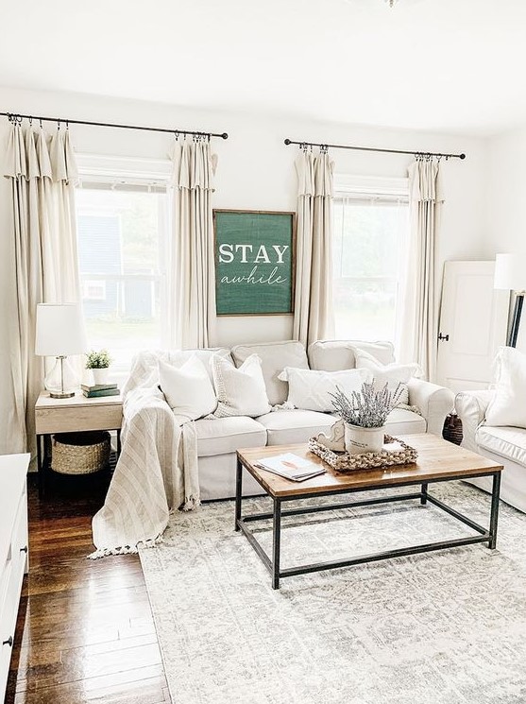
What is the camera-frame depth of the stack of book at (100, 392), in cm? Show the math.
Edges: (82, 391), (119, 390)
Physical size across the line of sight ≈ 25.9 cm
Size in pixels = √((119 - 82)² + (391 - 390)²) = 37 px
Focal length ≈ 580 px
Depth = focal length · physical size / size in pixels = 580 · 25.9 / 37 = 406.0 cm
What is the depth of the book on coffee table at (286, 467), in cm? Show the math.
Edges: (254, 463), (325, 471)
Physical size across the line of sight ≈ 36.5 cm
Size in pixels = √((325 - 254)² + (471 - 463)²) = 71 px
Depth = focal length · physical size / size in pixels = 580 · 36.5 / 71 = 298.2 cm
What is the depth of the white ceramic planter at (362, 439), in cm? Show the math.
Edges: (344, 439), (384, 439)
Physical size across the line of sight ≈ 20.7 cm
Size in pixels = 384 - 344 = 40 px
Depth = focal length · physical size / size in pixels = 580 · 20.7 / 40 = 300.1 cm
